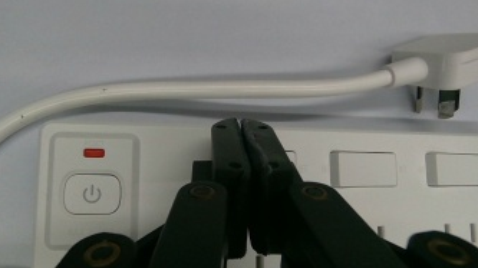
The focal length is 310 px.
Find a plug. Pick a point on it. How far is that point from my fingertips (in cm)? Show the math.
Where the fingertips would meet: pixel (246, 148), depth ~ 11.2 cm
Plug: pixel (460, 56), depth ~ 12.5 cm
Forward = object depth - fingertip depth = 12.5 - 11.2 = 1.3 cm
Right of the fingertips ~ 8.8 cm
Down from the fingertips ~ -3.7 cm
Distance = sqrt(forward**2 + right**2 + down**2) = sqrt(1.3**2 + 8.8**2 + (-3.7)**2) = 9.6 cm
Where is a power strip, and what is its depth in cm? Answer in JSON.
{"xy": [409, 211], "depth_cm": 12.5}
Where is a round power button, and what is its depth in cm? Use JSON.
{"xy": [92, 194], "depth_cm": 10.4}
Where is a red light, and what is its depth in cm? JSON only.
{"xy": [94, 152], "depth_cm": 10.5}
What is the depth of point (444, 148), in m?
0.13
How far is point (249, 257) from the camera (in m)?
0.11
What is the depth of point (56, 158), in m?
0.10
